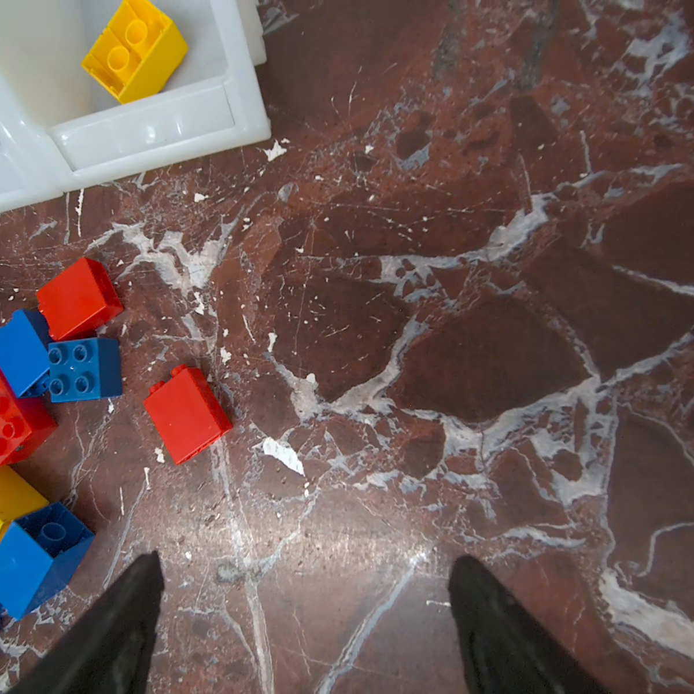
To push the blue brick at [46, 541] closer to the red lego at [181, 403], which way in the camera image should the gripper shove it, right or left?
=> right
Which vertical line of a 3x3 composition grid lies farther from the small blue lego at [85, 362]: left or right?
=> right
Would the red lego at [181, 403] get closer to the centre if the camera's view shifted right?
=> no
Which of the image's two halves, left or right, should you print if you want the blue brick at [46, 541] in the print?
=> left
